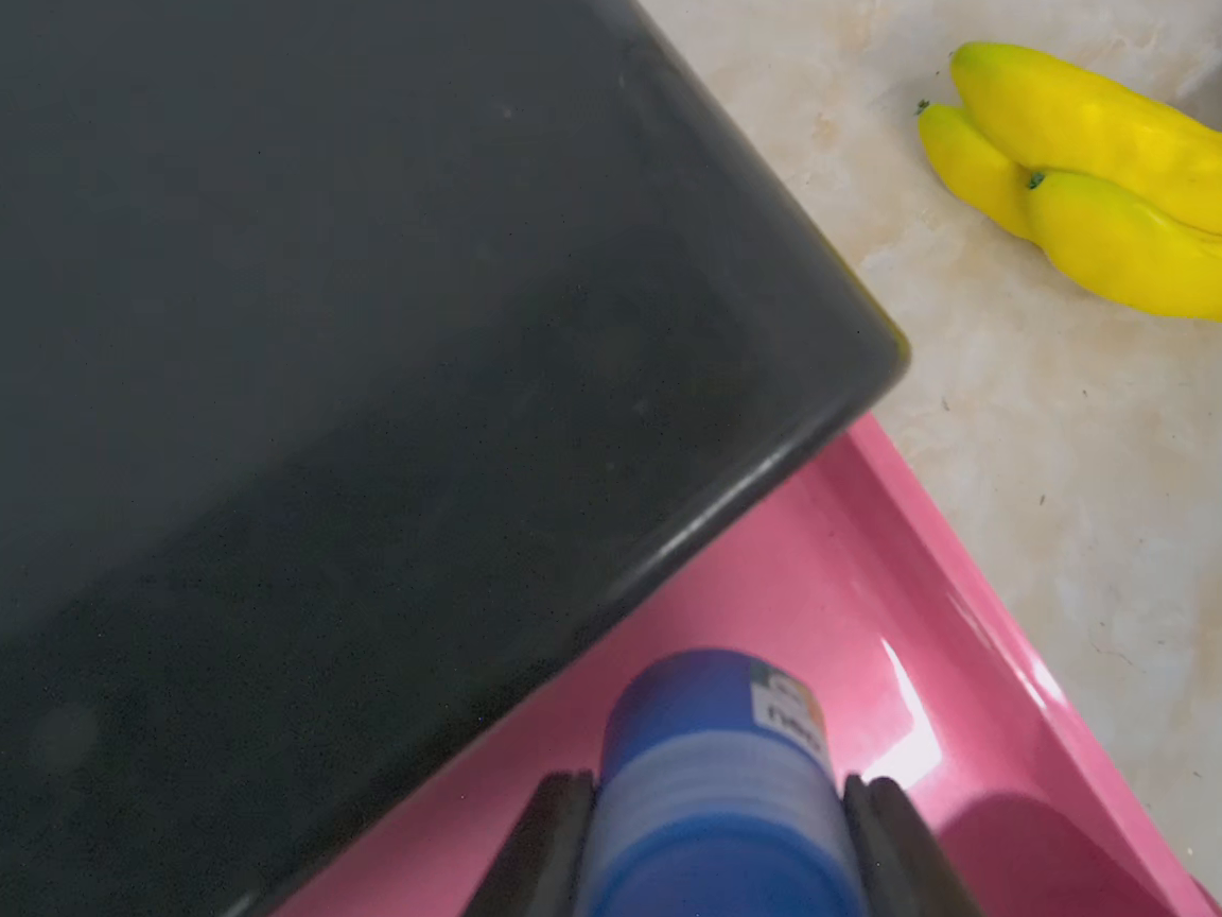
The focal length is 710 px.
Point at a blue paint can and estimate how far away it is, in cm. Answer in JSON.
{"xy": [715, 906], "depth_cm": 7.0}
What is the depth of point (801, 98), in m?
0.291
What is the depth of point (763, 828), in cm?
7.2
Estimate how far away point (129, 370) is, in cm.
8.2
